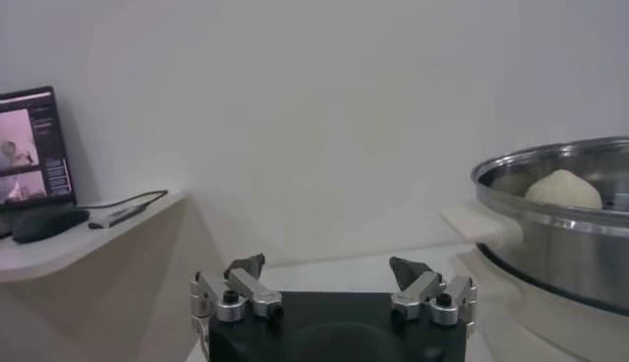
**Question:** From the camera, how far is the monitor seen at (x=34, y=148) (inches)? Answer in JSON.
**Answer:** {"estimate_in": 26.3}

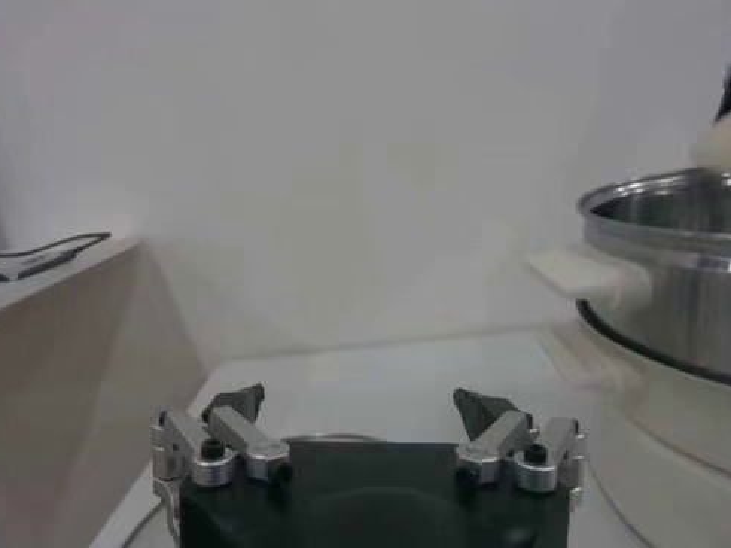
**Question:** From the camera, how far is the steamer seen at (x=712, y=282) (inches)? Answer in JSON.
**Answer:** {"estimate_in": 9.3}

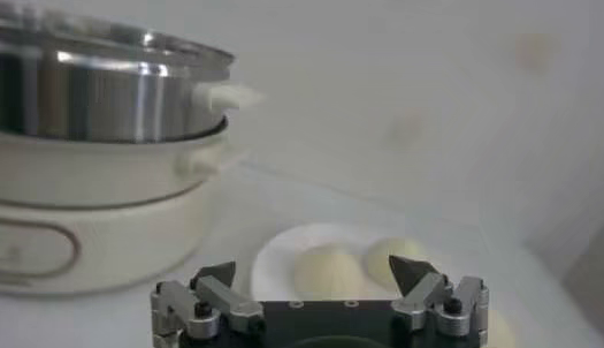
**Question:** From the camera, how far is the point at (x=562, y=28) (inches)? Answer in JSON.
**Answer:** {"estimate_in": 23.1}

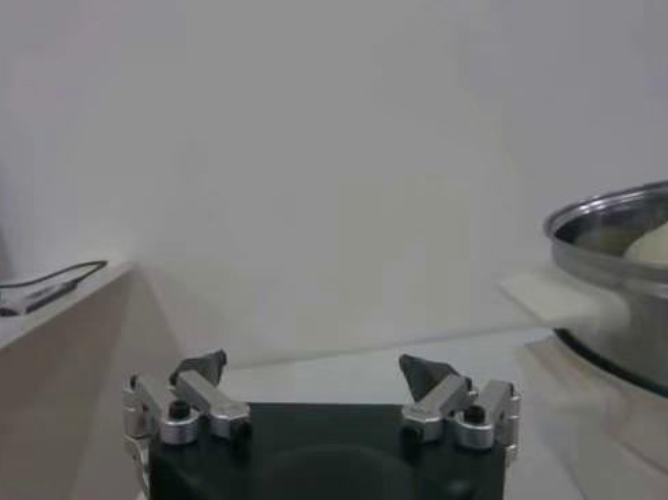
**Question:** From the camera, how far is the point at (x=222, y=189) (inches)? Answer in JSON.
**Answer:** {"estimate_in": 25.2}

